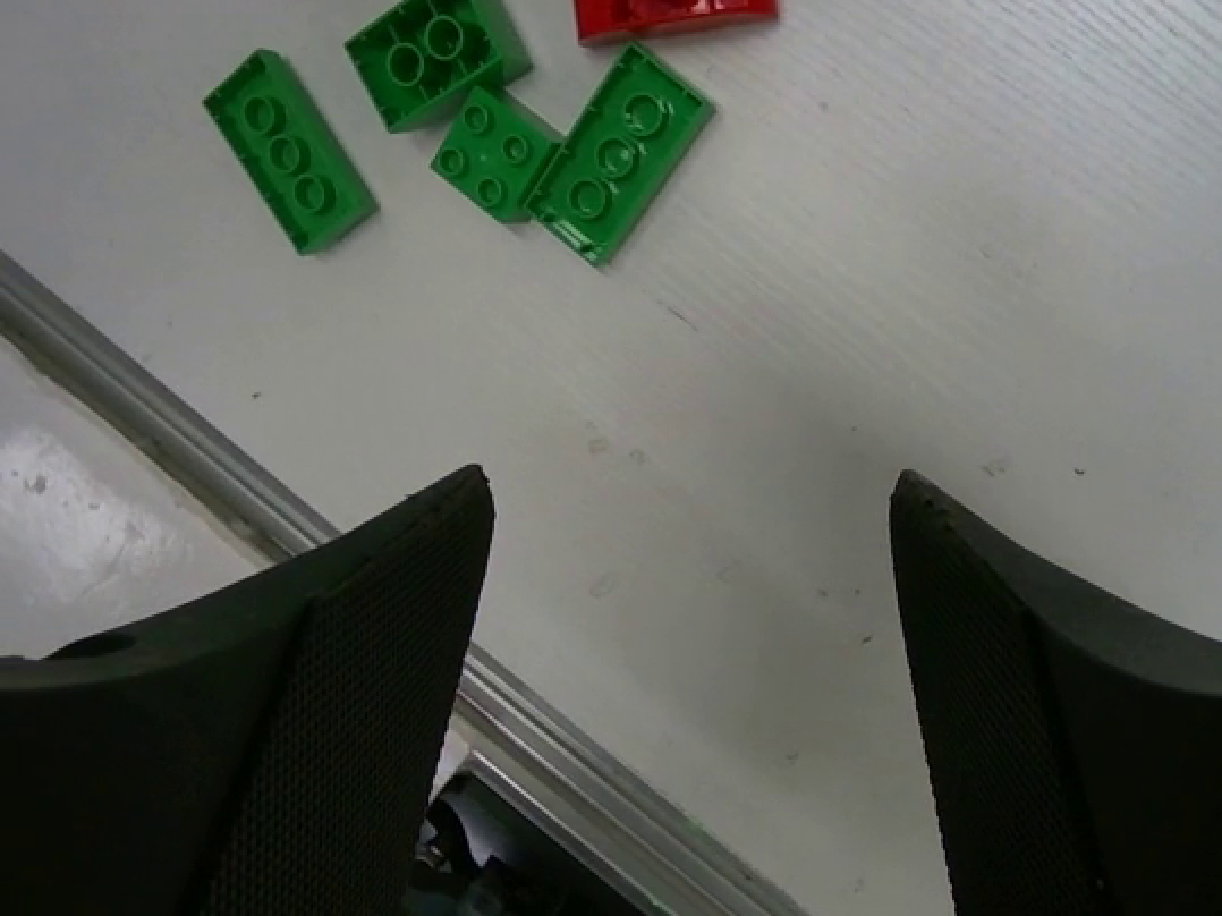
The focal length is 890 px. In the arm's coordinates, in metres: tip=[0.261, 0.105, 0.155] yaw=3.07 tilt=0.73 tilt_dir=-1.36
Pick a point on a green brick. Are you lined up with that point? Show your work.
Green brick: pixel (275, 128)
Going straight down, the gripper lands at: (816, 357)
Offset right in the picture ~ -0.191 m
Offset up in the picture ~ 0.075 m
Picture right, in the arm's axes = (cos(yaw), sin(yaw)) = (cos(3.07), sin(3.07)) = (-0.997, 0.072)
Picture up, in the arm's axes = (-sin(yaw), cos(yaw)) = (-0.072, -0.997)
Move = offset right * picture right + offset up * picture up = -0.191 * (-0.997, 0.072) + 0.075 * (-0.072, -0.997) = (0.185, -0.089) m
Target = tip + move = (0.261, 0.105) + (0.185, -0.089) = (0.446, 0.016) m
Distance to move = sqrt(0.185**2 + (-0.089)**2) = 0.205 m
Lined up (within 0.02 m)? 0.205 >= 0.02, so no
